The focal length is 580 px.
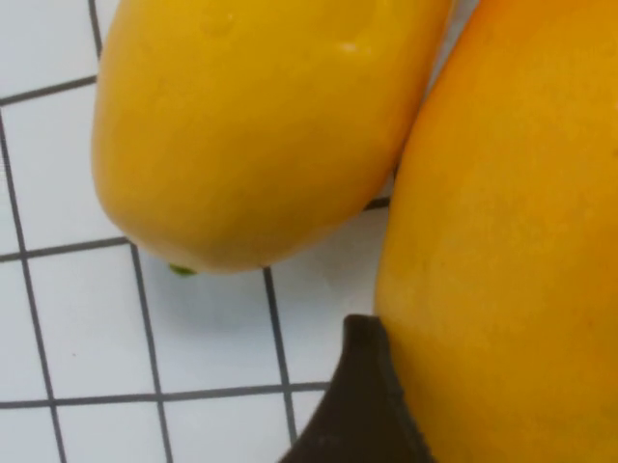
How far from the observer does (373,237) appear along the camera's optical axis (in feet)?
0.486

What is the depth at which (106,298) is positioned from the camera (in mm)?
174

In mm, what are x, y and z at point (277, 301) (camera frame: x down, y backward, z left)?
(17, -158, 8)

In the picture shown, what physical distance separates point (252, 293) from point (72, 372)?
66 mm

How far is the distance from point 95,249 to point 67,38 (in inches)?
2.42

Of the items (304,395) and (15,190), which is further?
(15,190)

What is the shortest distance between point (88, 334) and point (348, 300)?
8.2 cm

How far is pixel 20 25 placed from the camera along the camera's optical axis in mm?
173

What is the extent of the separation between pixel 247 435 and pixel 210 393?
0.016m

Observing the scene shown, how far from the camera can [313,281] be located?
15.4cm

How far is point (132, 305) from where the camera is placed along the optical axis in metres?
0.172

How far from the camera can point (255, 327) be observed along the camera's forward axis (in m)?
0.161

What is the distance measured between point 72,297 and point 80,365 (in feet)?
0.069

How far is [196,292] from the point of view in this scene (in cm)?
16.5

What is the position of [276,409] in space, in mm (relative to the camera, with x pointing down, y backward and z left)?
(47, -162, 8)

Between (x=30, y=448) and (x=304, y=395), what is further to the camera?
(x=30, y=448)

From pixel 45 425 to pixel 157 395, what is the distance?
0.043m

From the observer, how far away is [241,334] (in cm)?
16.2

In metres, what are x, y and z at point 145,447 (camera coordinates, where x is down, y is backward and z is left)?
(0.062, -0.176, 0.048)

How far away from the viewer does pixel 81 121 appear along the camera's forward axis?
0.170 meters

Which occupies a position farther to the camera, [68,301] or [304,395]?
[68,301]
